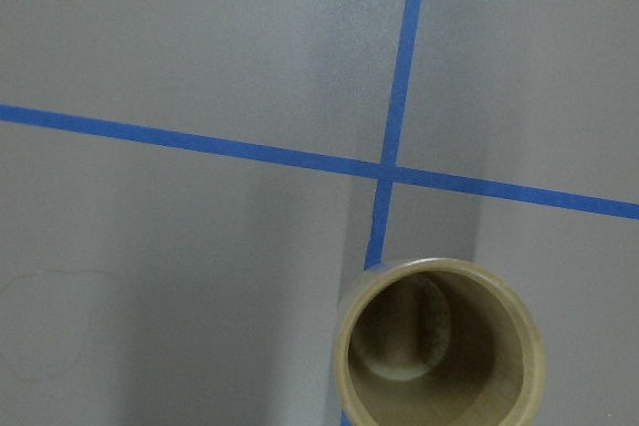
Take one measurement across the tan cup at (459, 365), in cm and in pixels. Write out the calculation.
Real span ≈ 8.2 cm
Opposite edges: (334, 365), (544, 365)
Apparent span = 544 - 334 = 210 px
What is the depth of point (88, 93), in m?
0.322
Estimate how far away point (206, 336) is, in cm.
32.0
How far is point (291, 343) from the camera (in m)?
0.322
